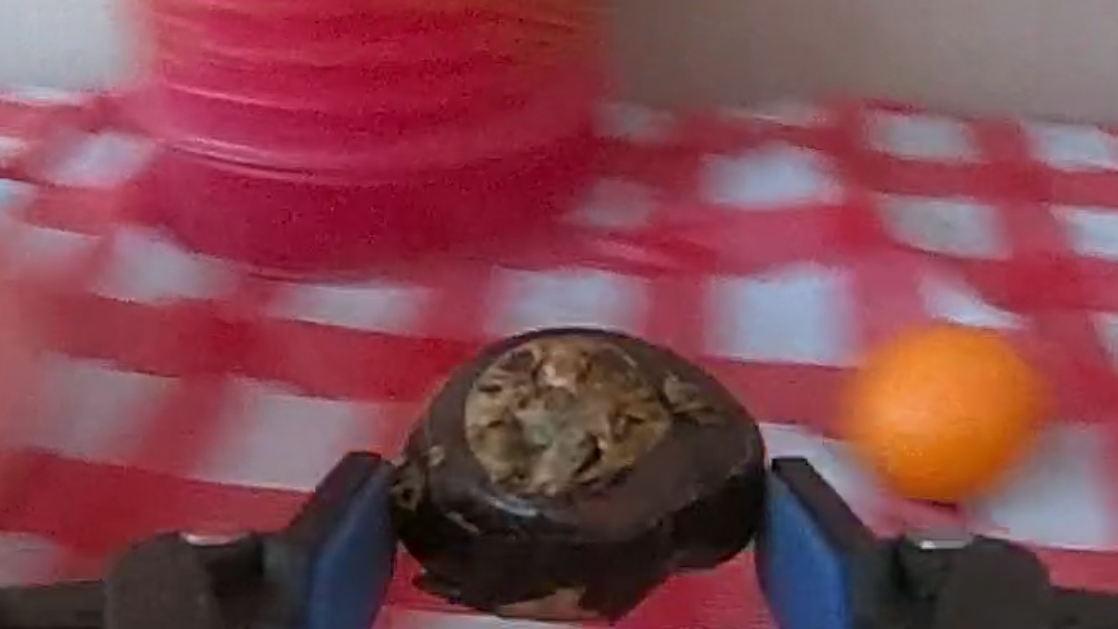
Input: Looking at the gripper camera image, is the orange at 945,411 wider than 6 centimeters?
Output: No.
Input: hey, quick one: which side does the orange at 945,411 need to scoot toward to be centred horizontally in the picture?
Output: Left.
